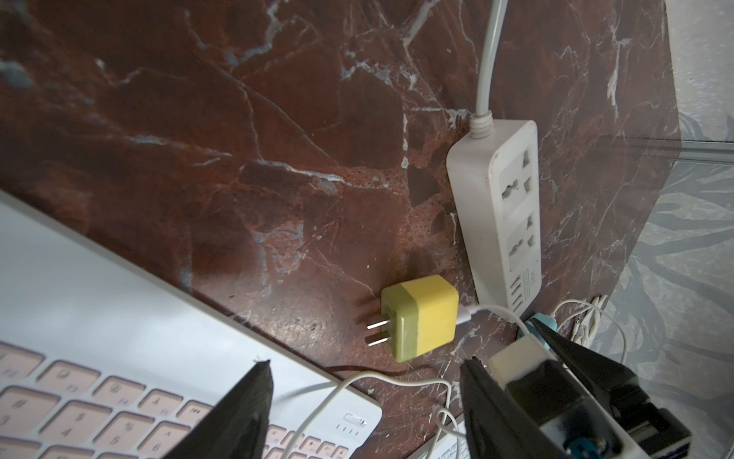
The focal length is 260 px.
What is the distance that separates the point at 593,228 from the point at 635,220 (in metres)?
0.217

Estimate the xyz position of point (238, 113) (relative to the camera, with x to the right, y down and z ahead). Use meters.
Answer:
(-0.049, -0.042, 0.100)

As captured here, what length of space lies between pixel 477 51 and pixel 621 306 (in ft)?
2.446

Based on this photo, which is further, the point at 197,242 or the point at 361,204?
the point at 361,204

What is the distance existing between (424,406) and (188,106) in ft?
0.921

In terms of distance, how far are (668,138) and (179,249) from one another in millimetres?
692

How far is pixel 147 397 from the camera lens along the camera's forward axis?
0.109 m

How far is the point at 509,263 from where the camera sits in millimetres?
191

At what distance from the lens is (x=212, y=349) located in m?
0.118

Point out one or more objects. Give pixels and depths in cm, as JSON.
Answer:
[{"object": "yellow charger", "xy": [417, 318], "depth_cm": 15.5}, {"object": "white power strip", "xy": [500, 214], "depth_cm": 16.3}]

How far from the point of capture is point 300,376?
0.149m

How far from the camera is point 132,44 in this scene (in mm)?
80

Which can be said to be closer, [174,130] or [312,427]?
[174,130]

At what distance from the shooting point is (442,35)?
0.139m

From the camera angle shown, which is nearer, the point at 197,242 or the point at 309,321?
the point at 197,242

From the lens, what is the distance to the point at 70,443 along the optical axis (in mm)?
99

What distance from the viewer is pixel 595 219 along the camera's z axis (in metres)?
0.357

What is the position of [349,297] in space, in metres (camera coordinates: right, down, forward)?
(-0.010, 0.039, 0.157)
